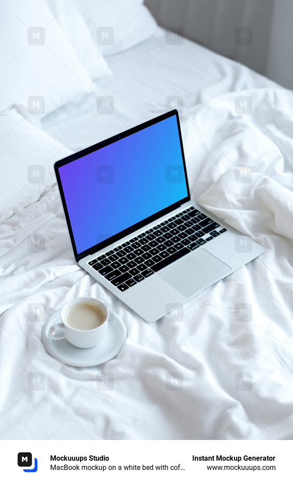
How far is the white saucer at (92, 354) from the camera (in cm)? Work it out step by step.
Endpoints: (41, 337), (126, 337)
Real span ~ 14.9 cm
Apparent span = 126 - 41 = 85 px
Focal length ~ 470 px
Distance = focal length * real span / apparent span = 470 * 14.9 / 85 = 82.4 cm
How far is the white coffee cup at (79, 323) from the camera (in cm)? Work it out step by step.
Endpoints: (50, 327), (107, 327)
Real span ~ 10.1 cm
Apparent span = 107 - 50 = 57 px
Distance = focal length * real span / apparent span = 470 * 10.1 / 57 = 83.3 cm
